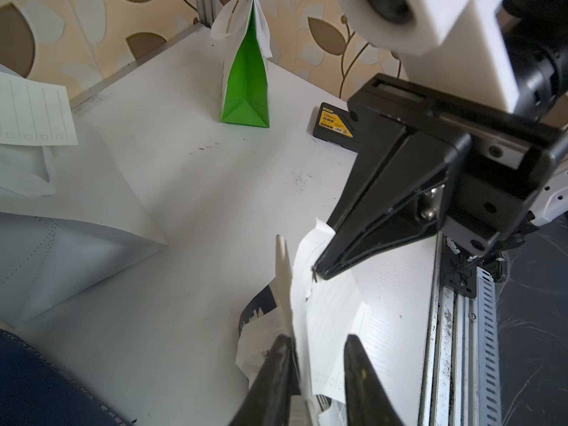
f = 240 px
What's the move from fingertips to the pale cream lined paper receipt near (x=36, y=114), per gripper axis in millimetres? A rough figure will do.
left 271; up 64; forward 182
